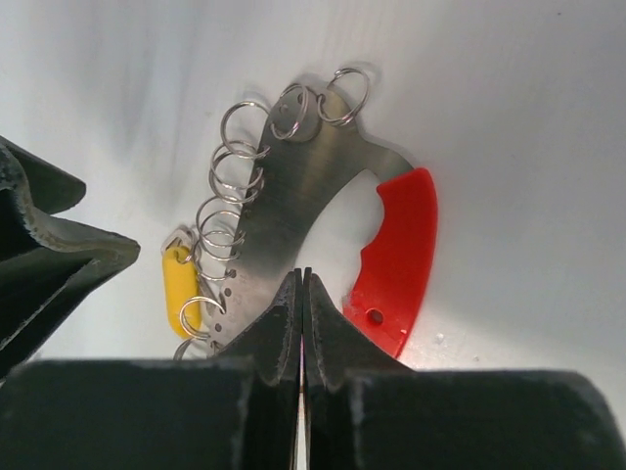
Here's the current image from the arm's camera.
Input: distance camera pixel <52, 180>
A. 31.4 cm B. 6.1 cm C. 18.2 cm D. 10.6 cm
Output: C
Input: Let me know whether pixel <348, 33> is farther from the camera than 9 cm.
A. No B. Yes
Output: B
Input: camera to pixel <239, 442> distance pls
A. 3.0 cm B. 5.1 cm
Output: A
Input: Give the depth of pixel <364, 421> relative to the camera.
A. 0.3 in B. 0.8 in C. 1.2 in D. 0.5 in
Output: C
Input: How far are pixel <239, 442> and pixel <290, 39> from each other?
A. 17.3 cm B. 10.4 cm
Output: A
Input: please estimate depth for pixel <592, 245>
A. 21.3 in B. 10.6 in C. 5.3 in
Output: C
